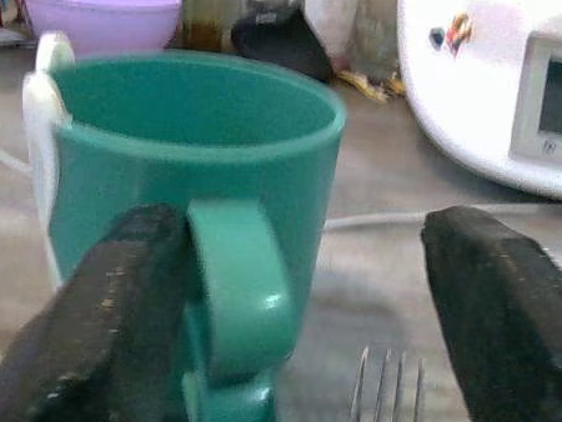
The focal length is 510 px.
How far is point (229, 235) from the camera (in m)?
0.09
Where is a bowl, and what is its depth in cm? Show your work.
Position in the image: (109, 18)
Edges: (23, 12), (176, 24)
Size in pixels = sqrt((176 - 23)^2 + (24 - 12)^2) = 153 px
True size ≈ 12.2 cm
Depth = focal length * true size / size in pixels = 510 * 12.2 / 153 = 40.7 cm
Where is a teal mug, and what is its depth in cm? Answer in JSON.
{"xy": [222, 155], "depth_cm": 10.0}
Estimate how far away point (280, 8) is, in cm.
49.5
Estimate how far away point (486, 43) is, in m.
0.31
